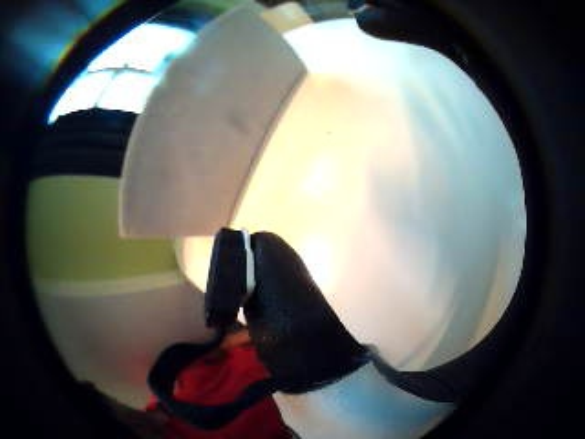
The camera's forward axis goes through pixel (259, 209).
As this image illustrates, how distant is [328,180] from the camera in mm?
148

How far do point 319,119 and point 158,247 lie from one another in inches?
22.87

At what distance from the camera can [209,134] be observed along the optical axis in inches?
5.52

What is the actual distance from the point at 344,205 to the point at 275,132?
14.0cm

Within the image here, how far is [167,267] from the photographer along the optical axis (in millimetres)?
446

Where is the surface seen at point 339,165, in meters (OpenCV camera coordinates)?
(0.088, -0.050, 0.140)

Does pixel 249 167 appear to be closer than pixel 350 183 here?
No

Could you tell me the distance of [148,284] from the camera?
0.328 meters

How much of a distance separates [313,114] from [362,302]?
237 mm

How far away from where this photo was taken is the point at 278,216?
0.184 meters

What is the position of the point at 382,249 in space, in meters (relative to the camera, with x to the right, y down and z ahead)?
(0.120, 0.039, 0.107)

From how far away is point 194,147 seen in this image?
0.453 feet

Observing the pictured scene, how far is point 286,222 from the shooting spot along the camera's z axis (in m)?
0.177

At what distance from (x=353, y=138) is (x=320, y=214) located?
9.6 cm

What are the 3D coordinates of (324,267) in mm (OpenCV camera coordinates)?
(73, 65, 144)

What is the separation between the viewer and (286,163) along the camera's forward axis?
0.595 feet

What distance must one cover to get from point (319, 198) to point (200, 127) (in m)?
0.152

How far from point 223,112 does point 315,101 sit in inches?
4.96

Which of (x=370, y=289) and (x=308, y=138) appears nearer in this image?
(x=370, y=289)

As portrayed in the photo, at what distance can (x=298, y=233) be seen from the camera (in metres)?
0.166
